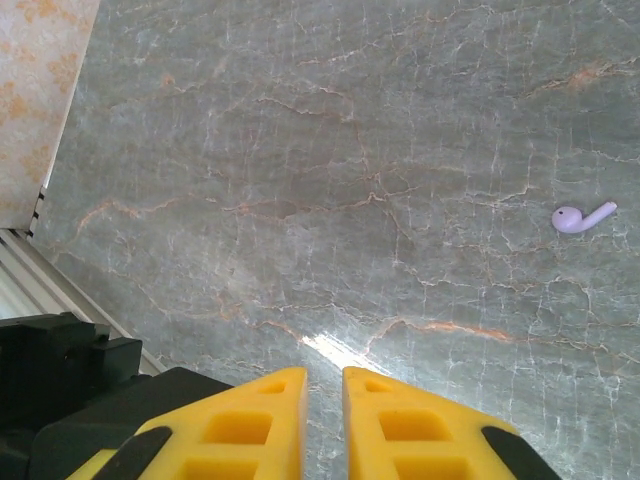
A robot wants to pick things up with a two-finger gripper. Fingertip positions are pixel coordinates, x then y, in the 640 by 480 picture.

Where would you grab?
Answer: [[571, 195], [584, 242]]

